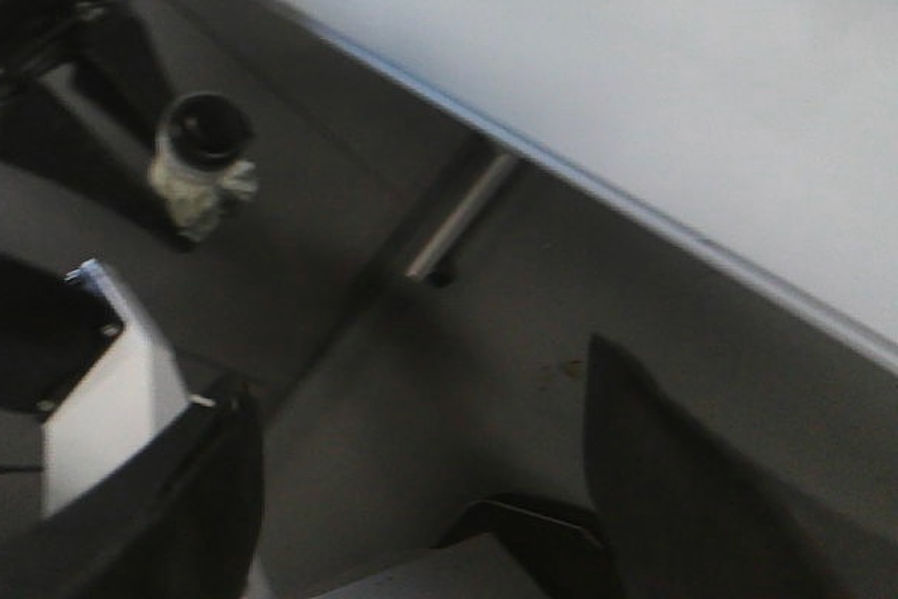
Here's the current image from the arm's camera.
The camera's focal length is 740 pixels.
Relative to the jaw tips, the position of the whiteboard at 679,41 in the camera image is higher.
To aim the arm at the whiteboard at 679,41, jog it 0.131 m right and 0.023 m up.
